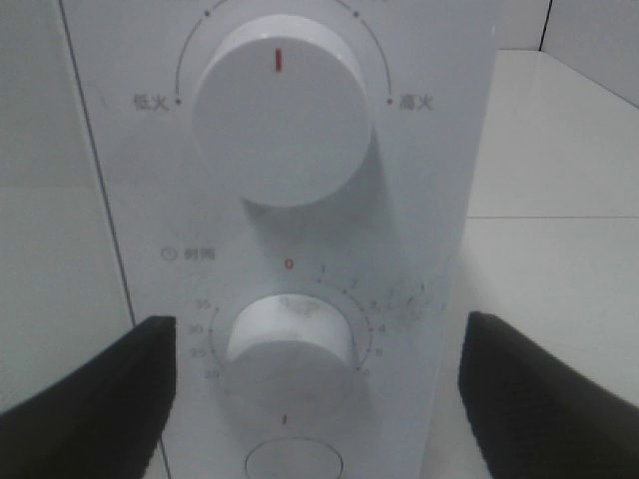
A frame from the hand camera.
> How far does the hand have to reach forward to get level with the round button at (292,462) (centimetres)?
3.5cm
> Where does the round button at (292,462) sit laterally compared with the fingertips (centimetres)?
0.9cm to the left
